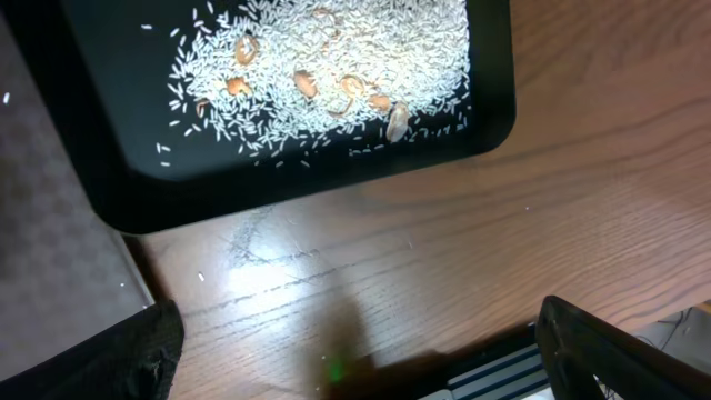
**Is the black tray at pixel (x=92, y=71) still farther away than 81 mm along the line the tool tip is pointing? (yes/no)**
yes

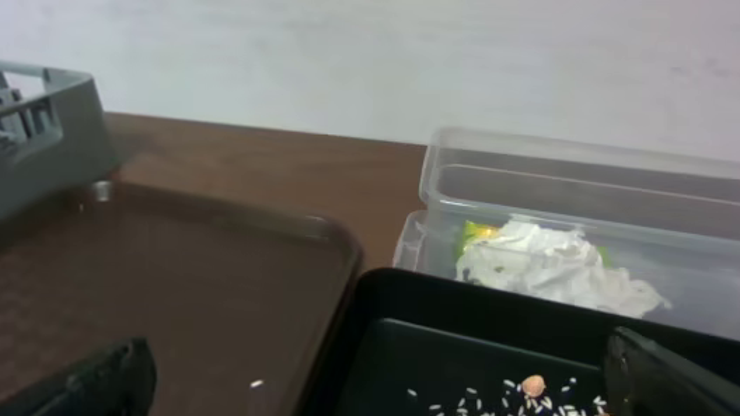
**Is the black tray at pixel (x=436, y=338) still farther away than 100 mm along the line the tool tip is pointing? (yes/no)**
yes

